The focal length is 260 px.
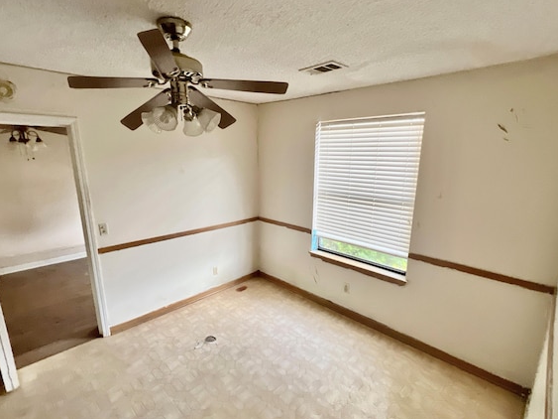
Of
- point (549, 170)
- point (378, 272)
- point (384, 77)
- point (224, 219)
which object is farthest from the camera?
point (224, 219)

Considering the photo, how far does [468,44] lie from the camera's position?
1.48m

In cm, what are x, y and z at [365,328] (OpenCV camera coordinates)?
(86, 119, 272)

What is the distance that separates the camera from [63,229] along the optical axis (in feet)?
13.8

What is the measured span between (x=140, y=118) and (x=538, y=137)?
246cm

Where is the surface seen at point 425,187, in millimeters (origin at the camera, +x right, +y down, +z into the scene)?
(1199, -186, 2230)

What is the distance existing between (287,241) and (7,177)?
4162 millimetres

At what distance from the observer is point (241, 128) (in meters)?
3.25

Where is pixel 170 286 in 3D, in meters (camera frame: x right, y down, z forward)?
(-1.21, 0.85, 2.88)

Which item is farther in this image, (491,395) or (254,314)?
(254,314)

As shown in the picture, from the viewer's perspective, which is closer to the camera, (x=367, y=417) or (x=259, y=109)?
(x=367, y=417)

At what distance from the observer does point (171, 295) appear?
2.90m

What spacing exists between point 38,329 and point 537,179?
4399mm

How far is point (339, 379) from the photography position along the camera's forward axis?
82.2 inches

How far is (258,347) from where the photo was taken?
241 centimetres

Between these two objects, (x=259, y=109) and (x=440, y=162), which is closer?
(x=440, y=162)

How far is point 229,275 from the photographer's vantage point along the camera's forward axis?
136 inches

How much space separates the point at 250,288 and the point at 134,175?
6.48 ft

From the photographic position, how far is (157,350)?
230 centimetres

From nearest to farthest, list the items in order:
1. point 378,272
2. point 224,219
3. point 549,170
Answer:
1. point 549,170
2. point 378,272
3. point 224,219

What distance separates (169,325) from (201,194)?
1.42 m

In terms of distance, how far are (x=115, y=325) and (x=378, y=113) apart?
10.5 feet

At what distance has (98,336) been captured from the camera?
2.46 meters
